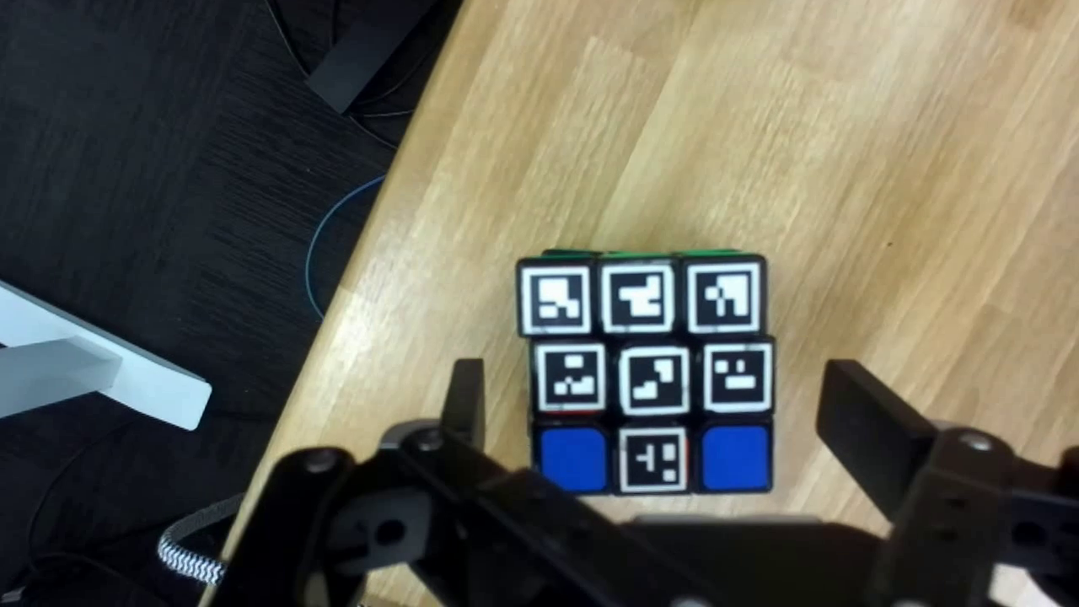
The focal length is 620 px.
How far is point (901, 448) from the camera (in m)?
0.126
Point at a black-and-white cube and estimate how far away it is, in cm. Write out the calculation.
Position in the image: (653, 460)
Edges: (620, 459), (687, 459)
Span in pixels = 687 - 620 = 67 px
True span ≈ 1.5 cm
Distance from the camera = focal length × true span / span in pixels = 620 × 1.5 / 67 = 13.9 cm
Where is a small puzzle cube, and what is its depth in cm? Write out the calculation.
Position in the image: (642, 325)
Edges: (531, 373), (774, 369)
Span in pixels = √((774 - 531)² + (373 - 369)²) = 243 px
True span ≈ 5.4 cm
Distance from the camera = focal length × true span / span in pixels = 620 × 5.4 / 243 = 13.8 cm
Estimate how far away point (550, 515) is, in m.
0.088
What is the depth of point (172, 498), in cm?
98.1
